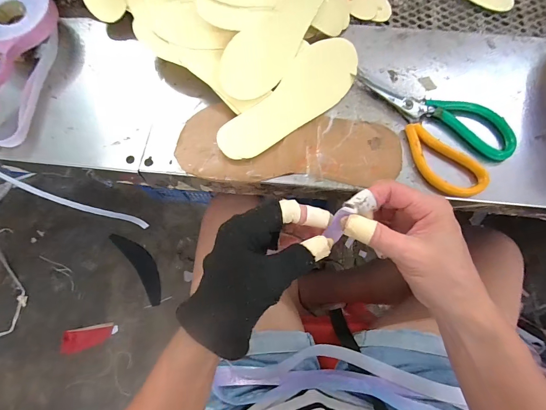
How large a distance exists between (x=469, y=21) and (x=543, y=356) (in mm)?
1024

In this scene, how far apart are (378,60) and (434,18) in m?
0.14

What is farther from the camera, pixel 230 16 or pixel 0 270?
pixel 0 270

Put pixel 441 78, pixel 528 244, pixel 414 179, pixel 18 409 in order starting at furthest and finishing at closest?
1. pixel 528 244
2. pixel 18 409
3. pixel 441 78
4. pixel 414 179

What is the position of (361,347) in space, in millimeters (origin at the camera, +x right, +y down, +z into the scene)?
(128, 206, 438)

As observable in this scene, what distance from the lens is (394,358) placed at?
406 mm

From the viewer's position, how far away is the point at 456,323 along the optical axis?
230 millimetres

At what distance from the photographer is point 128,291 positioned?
103.1 cm

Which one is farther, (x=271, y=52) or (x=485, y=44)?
(x=485, y=44)

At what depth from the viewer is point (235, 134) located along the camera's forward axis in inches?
13.46

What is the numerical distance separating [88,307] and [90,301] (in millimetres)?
20

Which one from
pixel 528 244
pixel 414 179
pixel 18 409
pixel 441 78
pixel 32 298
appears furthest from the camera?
pixel 528 244

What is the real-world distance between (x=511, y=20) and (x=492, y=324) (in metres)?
0.44

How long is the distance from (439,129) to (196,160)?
0.28m

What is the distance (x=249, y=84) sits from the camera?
1.136ft

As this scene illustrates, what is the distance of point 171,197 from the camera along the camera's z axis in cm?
105.8

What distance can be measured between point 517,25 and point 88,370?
1310 mm

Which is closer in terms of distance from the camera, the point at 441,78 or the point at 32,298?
the point at 441,78

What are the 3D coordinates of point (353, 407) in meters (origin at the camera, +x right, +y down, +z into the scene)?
(0.082, 0.207, 0.309)

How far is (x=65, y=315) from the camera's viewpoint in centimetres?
99.1

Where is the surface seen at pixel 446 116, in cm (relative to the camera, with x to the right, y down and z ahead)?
(19.9, -10.1, 34.6)

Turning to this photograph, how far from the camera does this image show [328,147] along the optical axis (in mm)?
344

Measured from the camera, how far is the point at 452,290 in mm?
218
